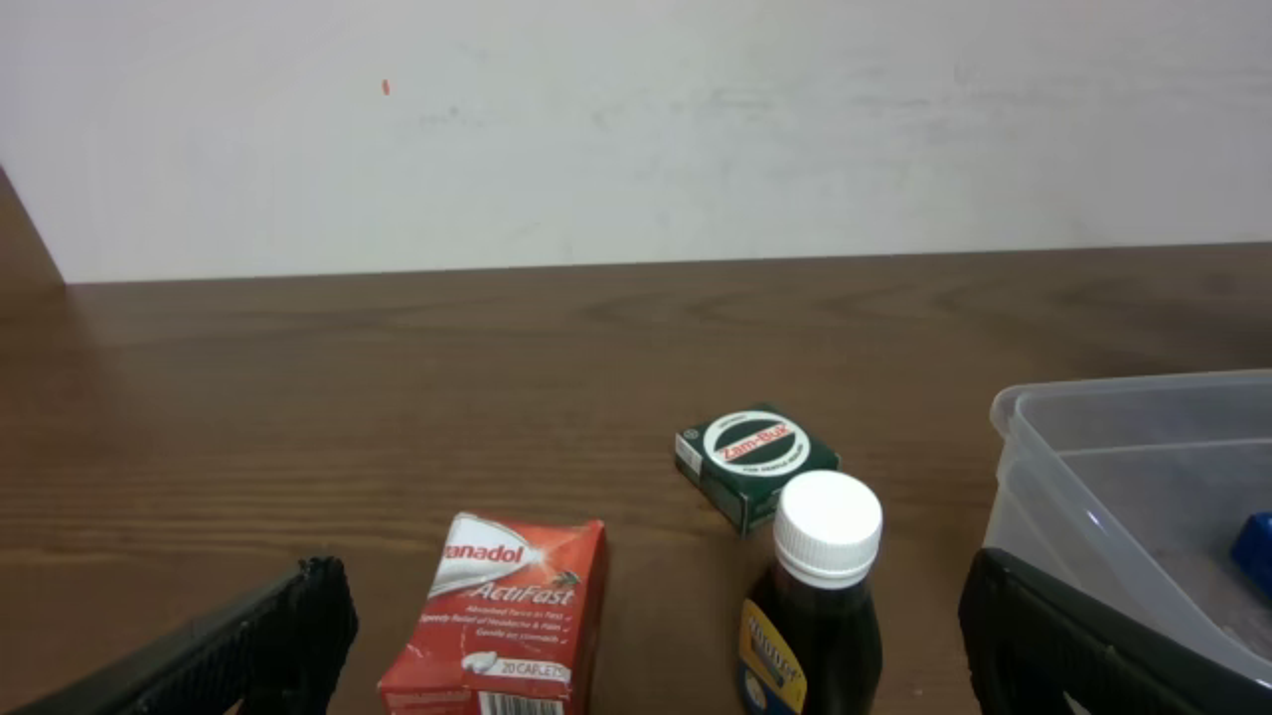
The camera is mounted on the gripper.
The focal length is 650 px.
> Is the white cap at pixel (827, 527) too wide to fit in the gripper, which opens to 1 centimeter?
Yes
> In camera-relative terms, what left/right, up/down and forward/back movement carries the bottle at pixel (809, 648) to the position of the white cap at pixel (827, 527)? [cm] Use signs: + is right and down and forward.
[+0.0, -4.2, -1.7]
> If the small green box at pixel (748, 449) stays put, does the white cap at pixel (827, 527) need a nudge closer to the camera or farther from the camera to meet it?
farther
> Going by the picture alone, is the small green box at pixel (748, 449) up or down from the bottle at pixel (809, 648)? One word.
up
